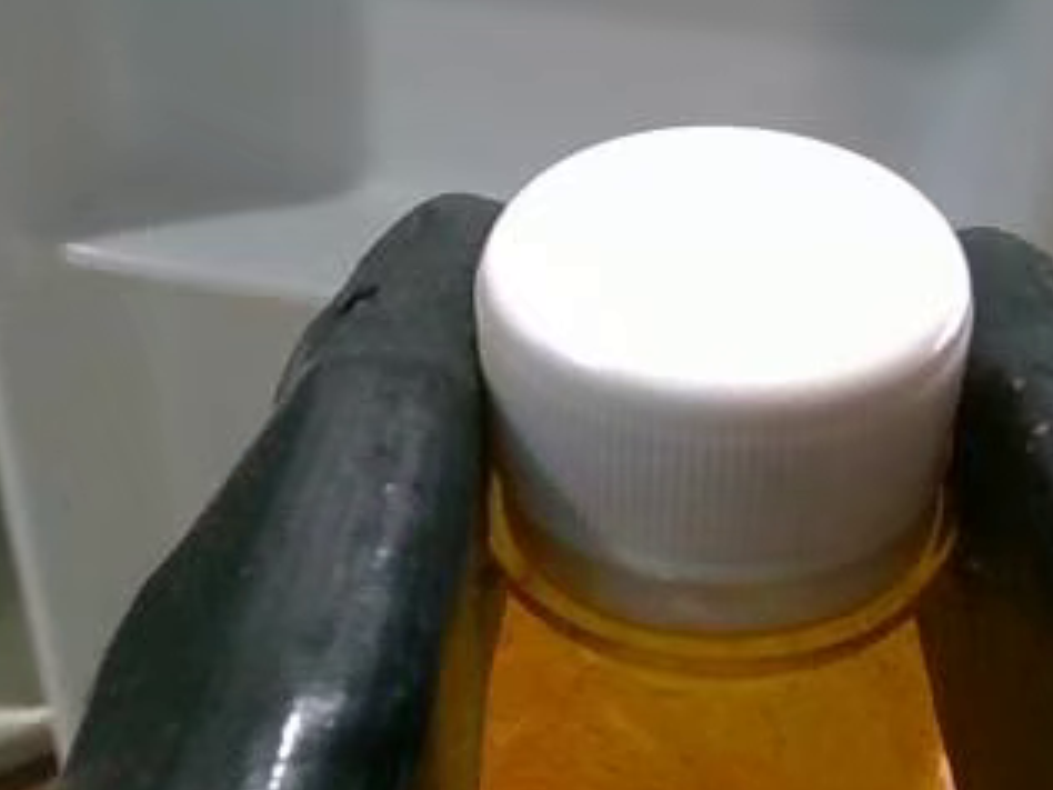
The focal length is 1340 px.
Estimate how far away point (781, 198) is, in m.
0.080
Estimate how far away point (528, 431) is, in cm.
7.1
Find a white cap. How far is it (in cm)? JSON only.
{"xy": [721, 311], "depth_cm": 7.1}
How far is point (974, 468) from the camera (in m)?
0.075
